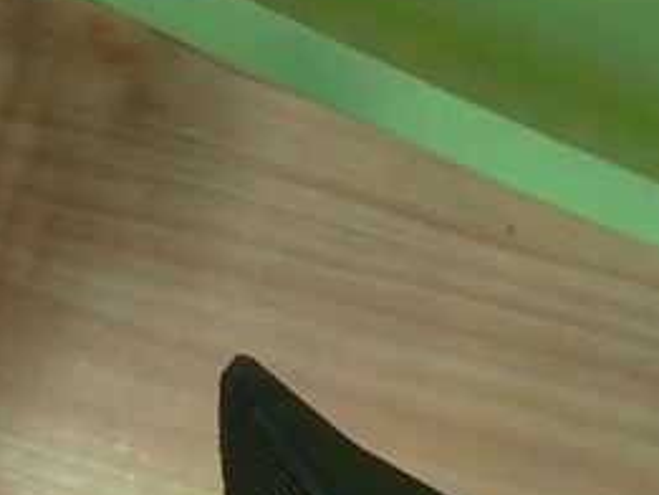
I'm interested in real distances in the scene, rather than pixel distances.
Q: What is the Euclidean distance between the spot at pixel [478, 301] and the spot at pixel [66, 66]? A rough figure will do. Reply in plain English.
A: Around 11 cm, point to point.
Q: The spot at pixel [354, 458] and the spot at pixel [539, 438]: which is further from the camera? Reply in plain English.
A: I'd go with the spot at pixel [539, 438].
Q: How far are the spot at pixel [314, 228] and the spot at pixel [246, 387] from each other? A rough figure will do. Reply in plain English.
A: 11 cm or so.
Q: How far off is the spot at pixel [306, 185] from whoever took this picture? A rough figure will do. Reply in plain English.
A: 24 cm or so.
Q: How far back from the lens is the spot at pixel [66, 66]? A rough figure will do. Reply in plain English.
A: Roughly 21 cm.
